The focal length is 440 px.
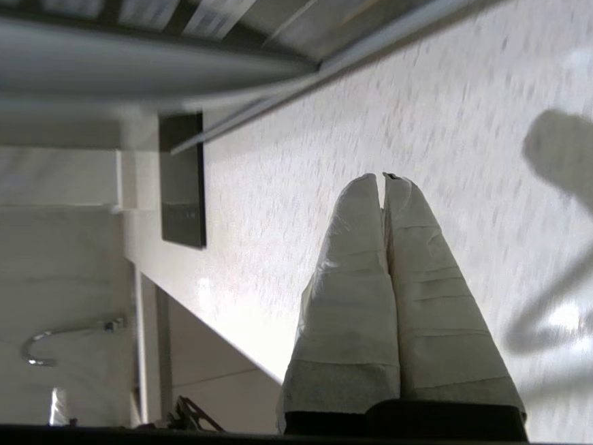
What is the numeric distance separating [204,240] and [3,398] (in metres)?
0.89

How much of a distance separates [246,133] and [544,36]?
282 mm

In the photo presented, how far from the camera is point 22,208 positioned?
1153 mm

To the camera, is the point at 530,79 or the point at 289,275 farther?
the point at 289,275

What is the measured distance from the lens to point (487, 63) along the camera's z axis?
0.15 meters

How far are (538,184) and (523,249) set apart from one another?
0.02m

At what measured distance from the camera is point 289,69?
19.2 centimetres

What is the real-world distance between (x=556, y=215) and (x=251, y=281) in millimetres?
302

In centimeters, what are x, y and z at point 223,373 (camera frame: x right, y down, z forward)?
(-19.3, 40.2, 120.0)

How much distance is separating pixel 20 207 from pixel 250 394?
0.75 meters

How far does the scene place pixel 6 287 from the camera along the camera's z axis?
1.12m

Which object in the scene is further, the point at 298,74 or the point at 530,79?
the point at 298,74

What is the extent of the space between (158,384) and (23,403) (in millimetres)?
325

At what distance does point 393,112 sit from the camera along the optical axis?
0.20 meters

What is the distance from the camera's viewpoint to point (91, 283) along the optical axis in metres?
1.20

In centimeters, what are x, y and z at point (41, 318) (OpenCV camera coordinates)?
(-62.8, 23.7, 114.3)

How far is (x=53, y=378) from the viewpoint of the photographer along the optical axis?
1.14 metres

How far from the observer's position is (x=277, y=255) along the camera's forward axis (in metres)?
0.34

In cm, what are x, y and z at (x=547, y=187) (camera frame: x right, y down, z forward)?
(8.2, -1.2, 13.6)

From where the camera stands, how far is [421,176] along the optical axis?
0.19m

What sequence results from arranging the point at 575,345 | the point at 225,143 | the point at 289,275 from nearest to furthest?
the point at 575,345
the point at 289,275
the point at 225,143

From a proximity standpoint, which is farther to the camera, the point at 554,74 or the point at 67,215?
the point at 67,215

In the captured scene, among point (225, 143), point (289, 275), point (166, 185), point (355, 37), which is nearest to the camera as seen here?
point (355, 37)
